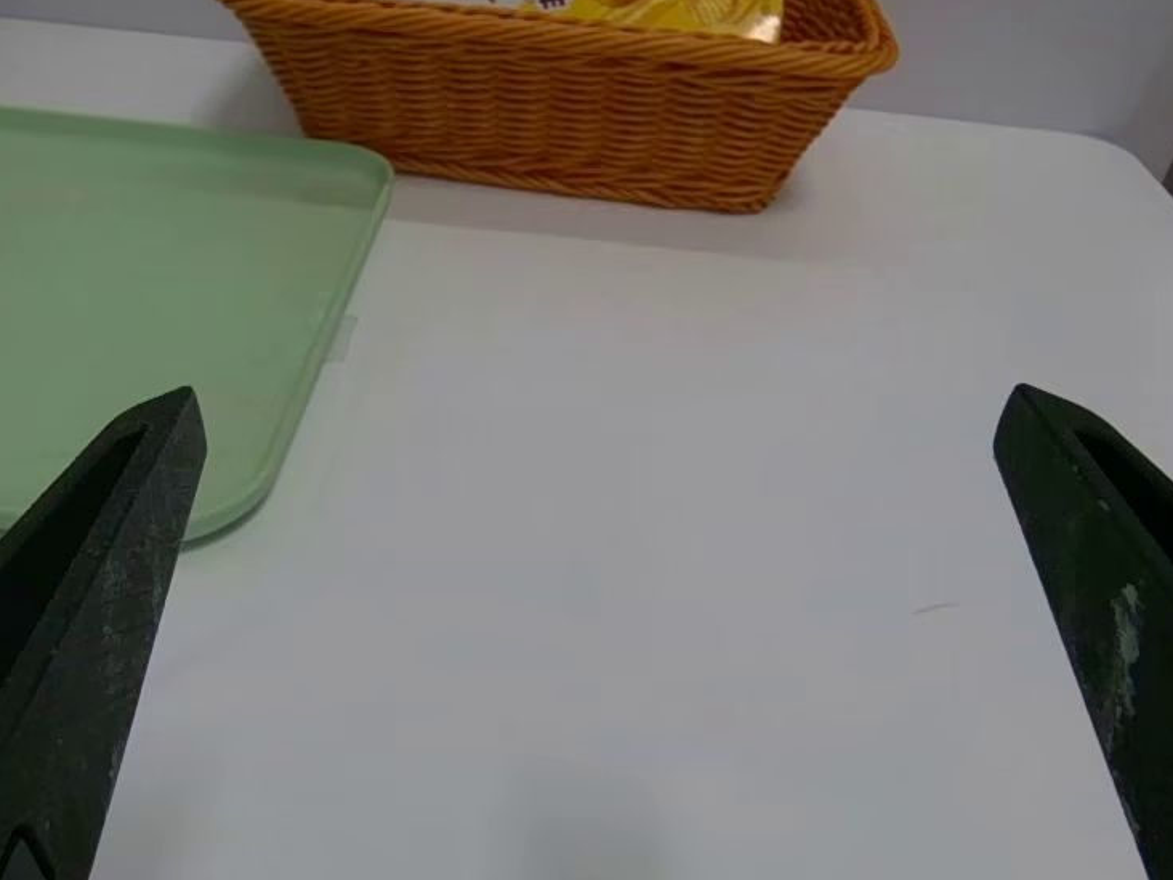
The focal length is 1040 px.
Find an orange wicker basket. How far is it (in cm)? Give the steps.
Pixel: (494, 95)
Endpoints: (244, 22), (858, 85)
Size in the image = √((858 − 244)² + (85 − 22)²) = 617 px
Real size ≈ 25.7 cm
Depth = focal length × real size / size in the image = 1040 × 25.7 / 617 = 43.3 cm
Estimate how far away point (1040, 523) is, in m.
0.108
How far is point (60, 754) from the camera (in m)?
0.080
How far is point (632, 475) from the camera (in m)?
0.341
